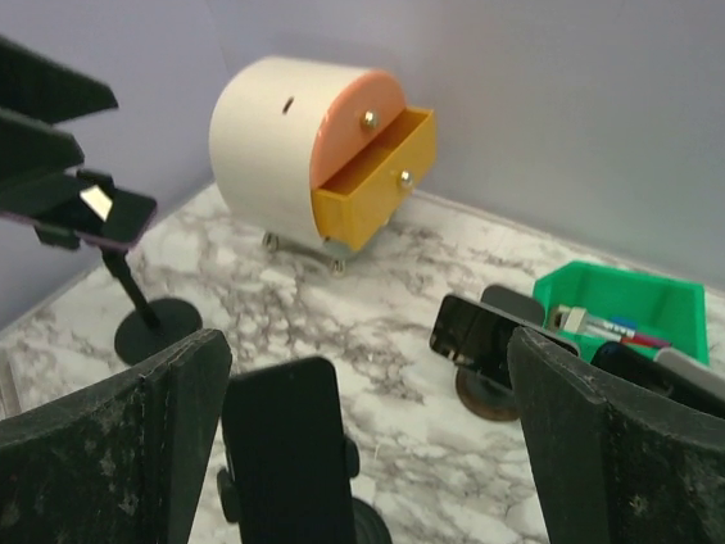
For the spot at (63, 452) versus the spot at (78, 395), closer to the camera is the spot at (63, 452).
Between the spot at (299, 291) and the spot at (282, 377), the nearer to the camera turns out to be the spot at (282, 377).
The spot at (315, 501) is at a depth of 312 millimetres.
